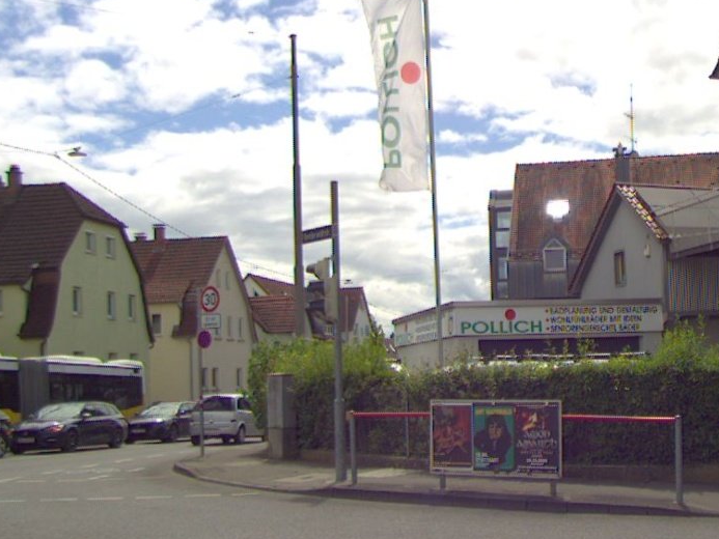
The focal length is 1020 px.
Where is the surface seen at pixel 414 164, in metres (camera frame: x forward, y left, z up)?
(25.72, -1.43, 2.52)

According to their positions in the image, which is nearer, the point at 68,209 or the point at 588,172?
the point at 68,209

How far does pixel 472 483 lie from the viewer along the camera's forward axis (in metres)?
12.8

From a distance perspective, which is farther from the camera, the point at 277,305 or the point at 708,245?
the point at 277,305

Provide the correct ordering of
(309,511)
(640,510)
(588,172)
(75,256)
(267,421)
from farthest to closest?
1. (588,172)
2. (75,256)
3. (267,421)
4. (309,511)
5. (640,510)

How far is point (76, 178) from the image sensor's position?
169 ft

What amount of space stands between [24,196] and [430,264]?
30.8 meters

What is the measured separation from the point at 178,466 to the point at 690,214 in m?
13.3

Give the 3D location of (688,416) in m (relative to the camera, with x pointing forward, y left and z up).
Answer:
(13.11, -4.39, -1.87)

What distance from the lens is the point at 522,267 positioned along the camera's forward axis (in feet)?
166

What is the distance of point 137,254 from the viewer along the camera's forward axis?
6491 cm

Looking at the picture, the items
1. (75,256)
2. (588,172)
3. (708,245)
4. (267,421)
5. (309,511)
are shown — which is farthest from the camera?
(588,172)

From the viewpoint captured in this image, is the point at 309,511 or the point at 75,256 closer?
the point at 309,511

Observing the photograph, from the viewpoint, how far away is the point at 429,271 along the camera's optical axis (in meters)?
25.3

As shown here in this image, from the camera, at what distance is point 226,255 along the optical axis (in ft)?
218

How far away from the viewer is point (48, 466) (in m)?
20.4

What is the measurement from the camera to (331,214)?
15320 millimetres

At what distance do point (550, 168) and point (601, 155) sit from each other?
2.92 metres

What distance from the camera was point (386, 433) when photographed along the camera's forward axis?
55.4 feet

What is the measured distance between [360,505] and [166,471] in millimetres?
7108

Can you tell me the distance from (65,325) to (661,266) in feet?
99.1

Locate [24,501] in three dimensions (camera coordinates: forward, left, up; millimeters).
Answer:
(13784, 4291, -2903)

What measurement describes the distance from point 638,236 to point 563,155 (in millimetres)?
30246
